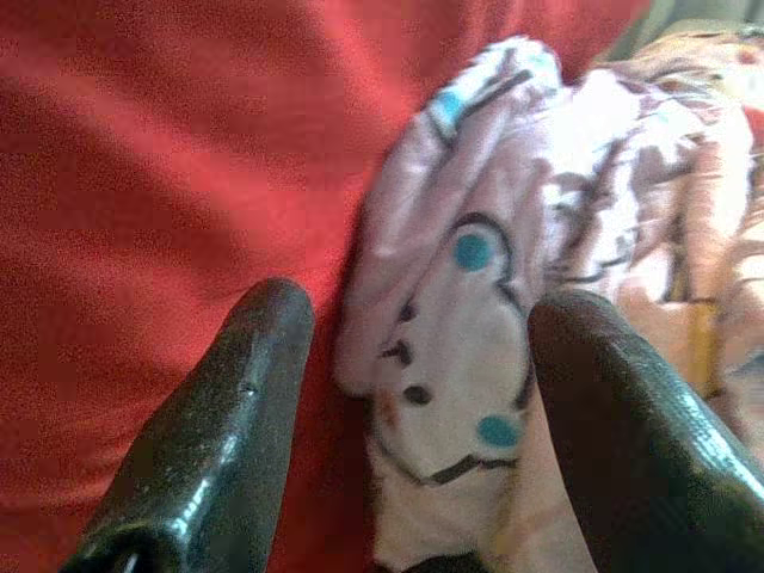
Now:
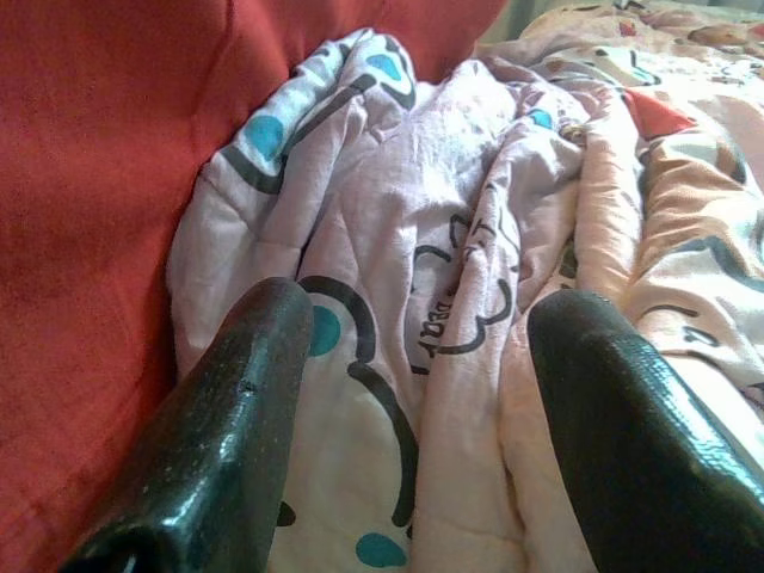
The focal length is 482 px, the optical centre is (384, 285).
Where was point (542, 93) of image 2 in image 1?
[661, 102]
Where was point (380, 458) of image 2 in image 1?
[508, 356]
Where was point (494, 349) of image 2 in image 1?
[609, 284]
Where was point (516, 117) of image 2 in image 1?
[640, 117]
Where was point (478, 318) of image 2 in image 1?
[597, 261]
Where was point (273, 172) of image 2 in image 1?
[452, 134]
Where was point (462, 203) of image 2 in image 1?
[593, 175]
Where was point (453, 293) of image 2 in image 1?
[578, 241]
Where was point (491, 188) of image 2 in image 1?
[615, 167]
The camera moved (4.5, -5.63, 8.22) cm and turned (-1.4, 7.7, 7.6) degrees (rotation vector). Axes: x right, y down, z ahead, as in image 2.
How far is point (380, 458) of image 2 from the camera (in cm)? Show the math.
In image 1: (508, 356)
Lens distortion: small
Without the rotation = (508, 356) rotated by (1.4, -7.7, -7.6) degrees = (448, 330)
Disparity in y = 330 - 458 = -128 px
Pixels from centre = 330 - 285 = 45 px
Depth = (focal length · move down - pixels from centre · move ahead) / disparity = (482 · (-5.63) - 45 · 8.22) / (-128) = (-2713.66 - 369.9) / (-128) = -3083.56 / (-128) = 24.1 cm
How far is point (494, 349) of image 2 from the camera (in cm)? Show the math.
In image 1: (609, 284)
Lens distortion: small
Without the rotation = (609, 284) rotated by (1.4, -7.7, -7.6) degrees = (532, 248)
Disparity in y = 248 - 349 = -101 px
Pixels from centre = 248 - 285 = -37 px
Depth = (focal length · move down - pixels from centre · move ahead) / disparity = (482 · (-5.63) - (-37) · 8.22) / (-101) = (-2713.66 - (-304.14)) / (-101) = -2409.52 / (-101) = 23.9 cm
